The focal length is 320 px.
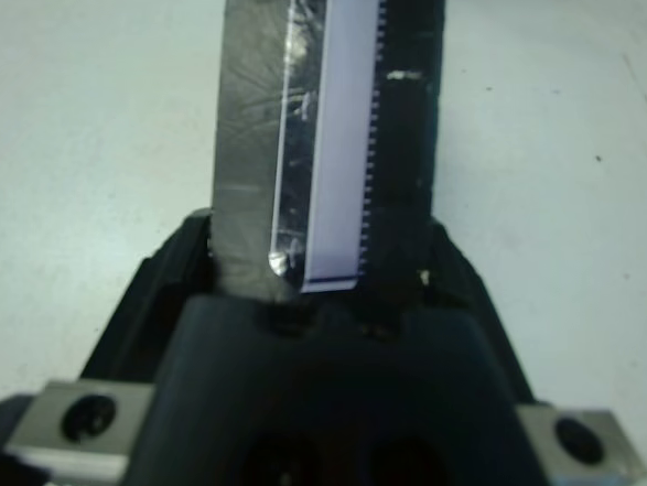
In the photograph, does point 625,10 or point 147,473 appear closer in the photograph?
point 147,473

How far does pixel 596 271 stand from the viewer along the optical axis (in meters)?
0.13

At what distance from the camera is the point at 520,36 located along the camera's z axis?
0.17 meters

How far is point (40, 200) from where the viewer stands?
100 mm

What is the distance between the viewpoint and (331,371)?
48 millimetres

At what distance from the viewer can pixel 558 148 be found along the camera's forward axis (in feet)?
0.48

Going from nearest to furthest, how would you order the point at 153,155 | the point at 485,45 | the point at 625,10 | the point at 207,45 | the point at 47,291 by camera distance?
the point at 47,291 → the point at 153,155 → the point at 207,45 → the point at 485,45 → the point at 625,10

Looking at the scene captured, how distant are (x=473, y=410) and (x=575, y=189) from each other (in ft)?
0.45

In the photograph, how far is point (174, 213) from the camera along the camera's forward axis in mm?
107

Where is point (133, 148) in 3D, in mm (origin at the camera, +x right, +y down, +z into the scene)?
(-67, -34, 112)

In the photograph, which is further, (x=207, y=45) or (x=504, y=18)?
(x=504, y=18)

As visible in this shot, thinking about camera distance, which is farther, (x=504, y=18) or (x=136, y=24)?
(x=504, y=18)

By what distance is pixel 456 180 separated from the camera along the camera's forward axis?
132mm

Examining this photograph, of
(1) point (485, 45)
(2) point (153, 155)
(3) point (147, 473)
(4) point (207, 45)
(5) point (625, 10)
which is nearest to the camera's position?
(3) point (147, 473)

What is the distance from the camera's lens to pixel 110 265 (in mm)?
98

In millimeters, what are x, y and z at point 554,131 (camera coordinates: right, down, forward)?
(104, -50, 150)

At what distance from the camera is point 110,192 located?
10.5 cm

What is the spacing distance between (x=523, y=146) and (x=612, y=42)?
4.38 inches

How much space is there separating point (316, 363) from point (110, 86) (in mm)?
131

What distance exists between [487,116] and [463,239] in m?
0.06

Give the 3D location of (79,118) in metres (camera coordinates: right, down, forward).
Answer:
(-0.087, -0.045, 0.112)

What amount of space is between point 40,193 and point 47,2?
9.2cm

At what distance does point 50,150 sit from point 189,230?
65 millimetres
